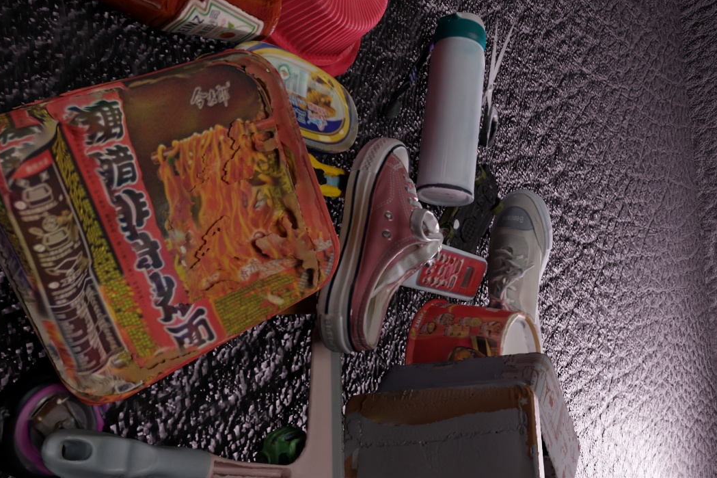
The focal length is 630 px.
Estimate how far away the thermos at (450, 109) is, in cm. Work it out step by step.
Edge pixels: (461, 12), (444, 206)
Physical span across the view ≈ 22.4 cm
Span in pixels = √((461 - 444)² + (206 - 12)²) = 195 px
Distance = focal length × physical span / span in pixels = 630 × 22.4 / 195 = 72.4 cm
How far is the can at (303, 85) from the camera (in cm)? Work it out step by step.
Edge pixels: (258, 41), (339, 153)
Physical span across the view ≈ 11.2 cm
Span in pixels = √((339 - 258)² + (153 - 41)²) = 138 px
Distance = focal length × physical span / span in pixels = 630 × 11.2 / 138 = 51.1 cm
